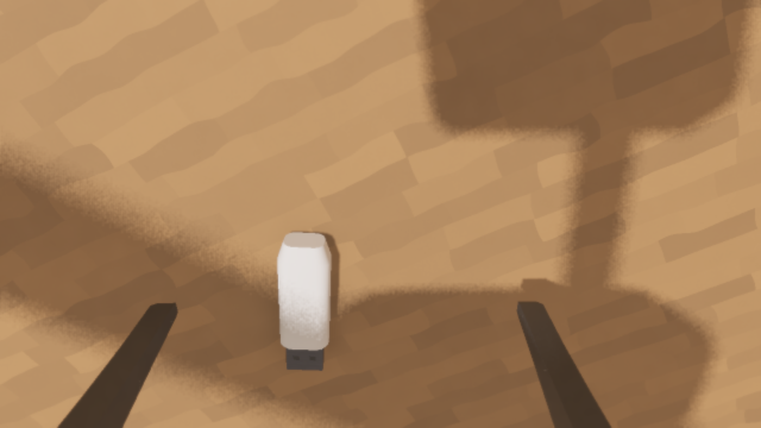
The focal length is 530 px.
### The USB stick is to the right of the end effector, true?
No.

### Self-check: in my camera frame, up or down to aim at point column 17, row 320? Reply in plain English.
Move the hand down.

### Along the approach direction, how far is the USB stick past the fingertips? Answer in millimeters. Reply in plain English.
Close to 6 millimetres.

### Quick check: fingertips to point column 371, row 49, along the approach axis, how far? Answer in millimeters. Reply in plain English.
Roughly 13 millimetres.

